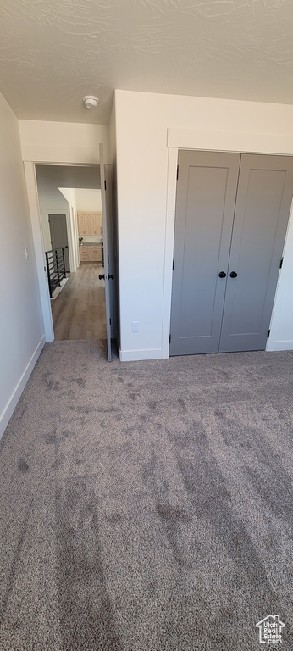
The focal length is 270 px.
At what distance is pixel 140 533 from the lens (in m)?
1.25

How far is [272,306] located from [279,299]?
0.36 feet

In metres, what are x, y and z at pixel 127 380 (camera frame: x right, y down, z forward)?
(-0.18, 0.52, 2.55)

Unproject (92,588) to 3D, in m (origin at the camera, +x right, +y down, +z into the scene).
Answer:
(-0.21, 1.02, 1.05)

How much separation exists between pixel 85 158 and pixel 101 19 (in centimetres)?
146

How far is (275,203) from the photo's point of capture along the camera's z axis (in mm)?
2709

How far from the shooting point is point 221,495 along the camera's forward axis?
4.75ft

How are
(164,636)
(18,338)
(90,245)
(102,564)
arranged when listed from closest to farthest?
(164,636) → (102,564) → (18,338) → (90,245)

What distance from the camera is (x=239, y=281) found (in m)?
2.93

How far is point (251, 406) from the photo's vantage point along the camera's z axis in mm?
2205

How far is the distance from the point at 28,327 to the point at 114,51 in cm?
223

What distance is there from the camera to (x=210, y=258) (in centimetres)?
278

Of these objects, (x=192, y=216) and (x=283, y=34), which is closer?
(x=283, y=34)

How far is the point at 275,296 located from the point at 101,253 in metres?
9.83

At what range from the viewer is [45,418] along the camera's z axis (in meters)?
2.02

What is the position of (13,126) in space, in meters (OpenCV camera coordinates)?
(-1.22, -1.82, 2.46)

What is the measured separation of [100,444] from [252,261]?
91.8 inches

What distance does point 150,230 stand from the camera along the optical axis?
2.54m

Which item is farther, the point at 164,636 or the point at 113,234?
the point at 113,234

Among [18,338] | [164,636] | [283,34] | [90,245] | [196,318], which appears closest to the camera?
[164,636]

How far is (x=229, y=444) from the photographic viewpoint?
5.92 ft

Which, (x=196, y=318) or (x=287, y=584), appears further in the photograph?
(x=196, y=318)

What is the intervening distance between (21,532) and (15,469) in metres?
0.41
